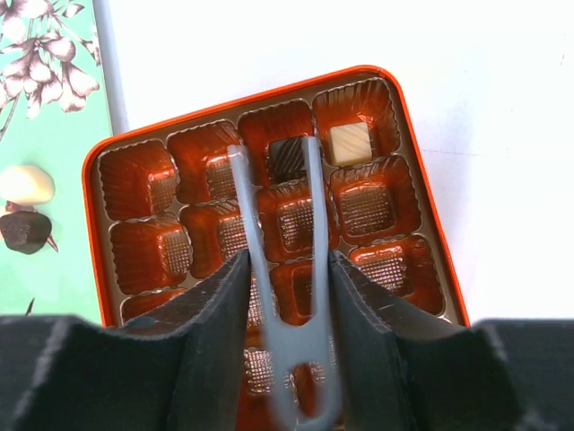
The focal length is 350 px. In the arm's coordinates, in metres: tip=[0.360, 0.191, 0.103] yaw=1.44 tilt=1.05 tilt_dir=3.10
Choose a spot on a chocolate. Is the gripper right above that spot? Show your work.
Chocolate: pixel (27, 229)
Spot straight below the gripper: (306, 261)
Offset right in the picture ≈ -0.193 m
Offset up in the picture ≈ 0.023 m
Picture right, in the arm's axes = (cos(yaw), sin(yaw)) = (cos(1.44), sin(1.44)) = (0.130, 0.991)
Picture up, in the arm's axes = (-sin(yaw), cos(yaw)) = (-0.991, 0.130)
Move = offset right · picture right + offset up · picture up = -0.193 · (0.130, 0.991) + 0.023 · (-0.991, 0.130) = (-0.048, -0.188) m
New position = tip + move = (0.360, 0.191) + (-0.048, -0.188) = (0.312, 0.003) m
Length of the move = √((-0.048)² + (-0.188)²) = 0.194 m
Lined up (within 0.02 m)? 0.194 ≥ 0.02, so no
